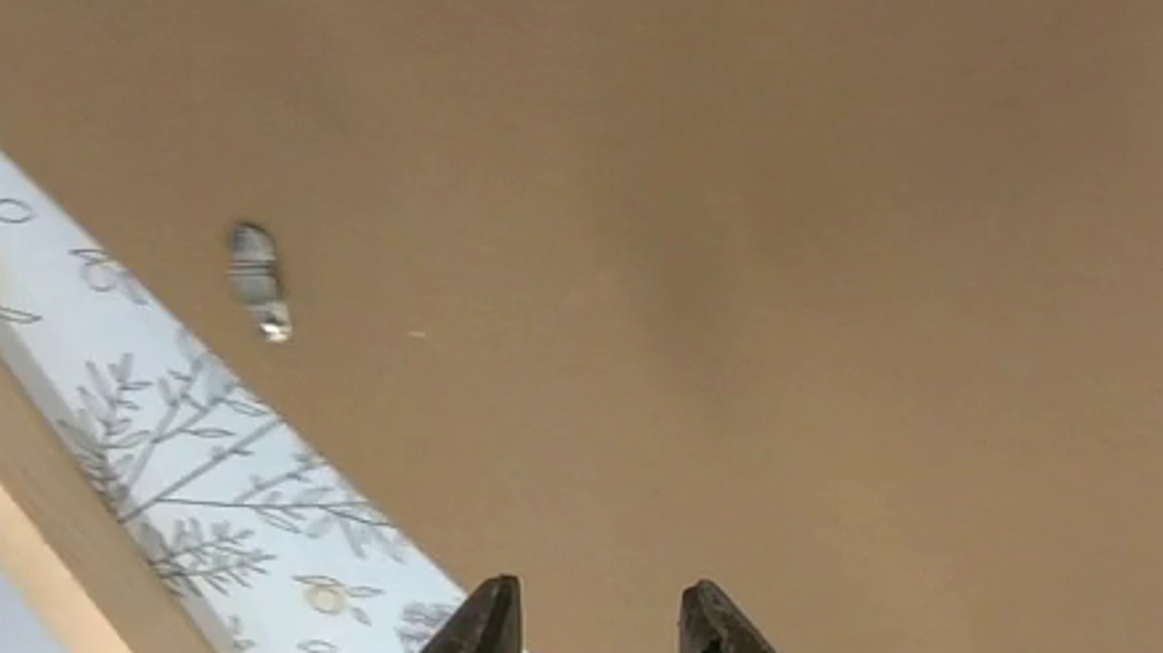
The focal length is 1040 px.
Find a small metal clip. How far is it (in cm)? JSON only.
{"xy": [258, 293], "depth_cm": 20.1}
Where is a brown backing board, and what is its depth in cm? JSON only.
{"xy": [925, 242], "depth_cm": 18.4}
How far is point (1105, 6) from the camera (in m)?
0.164
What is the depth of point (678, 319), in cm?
19.5
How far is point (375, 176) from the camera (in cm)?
18.8
